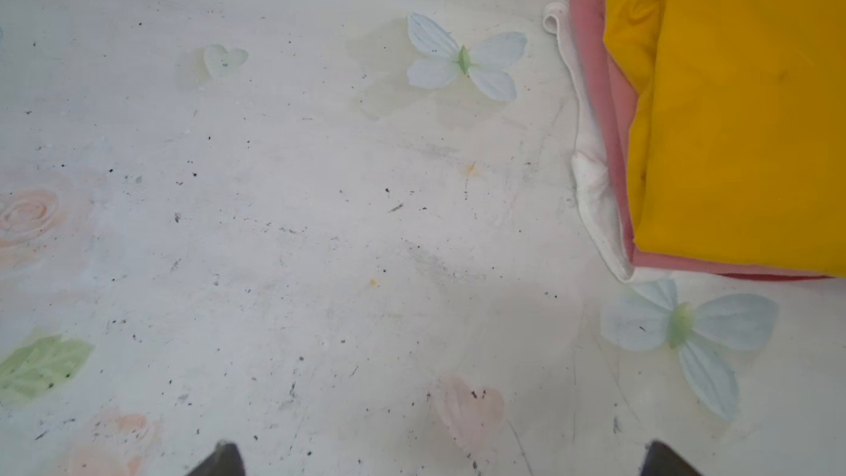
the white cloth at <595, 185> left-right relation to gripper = Right
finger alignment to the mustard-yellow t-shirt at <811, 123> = 8 in right, then 2 in up
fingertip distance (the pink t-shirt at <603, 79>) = 11 in
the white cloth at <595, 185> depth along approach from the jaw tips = 8 in
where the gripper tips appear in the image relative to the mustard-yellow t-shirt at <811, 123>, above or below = Below
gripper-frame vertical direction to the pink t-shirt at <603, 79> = Up
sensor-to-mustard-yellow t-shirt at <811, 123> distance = 9 in
